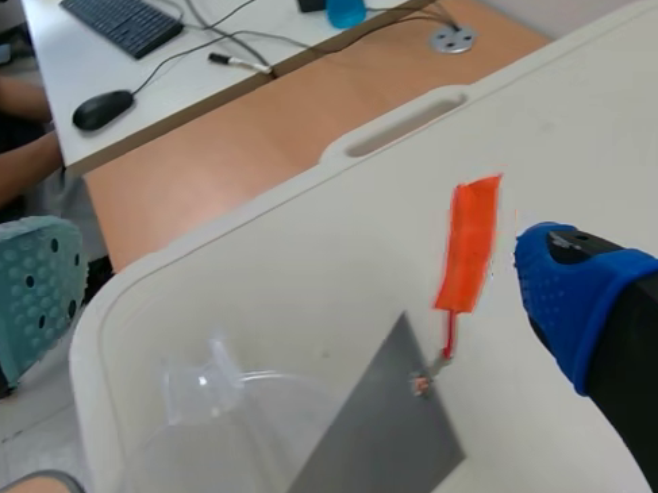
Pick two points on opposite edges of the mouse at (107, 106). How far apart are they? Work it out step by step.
Physical size ≈ 10.1 cm
Edge pixels: (75, 123), (133, 94)
Apparent size = √((133 − 75)² + (123 − 94)²) = 65 px
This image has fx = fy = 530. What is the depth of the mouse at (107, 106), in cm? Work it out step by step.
Distance from the camera = focal length × physical size / apparent size = 530 × 10.1 / 65 = 82.4 cm
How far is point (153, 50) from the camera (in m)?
0.963
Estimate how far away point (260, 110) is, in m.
0.805
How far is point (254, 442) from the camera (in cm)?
26.6
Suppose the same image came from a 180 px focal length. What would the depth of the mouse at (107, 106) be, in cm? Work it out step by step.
Distance from the camera = focal length × physical size / apparent size = 180 × 10.1 / 65 = 28.0 cm
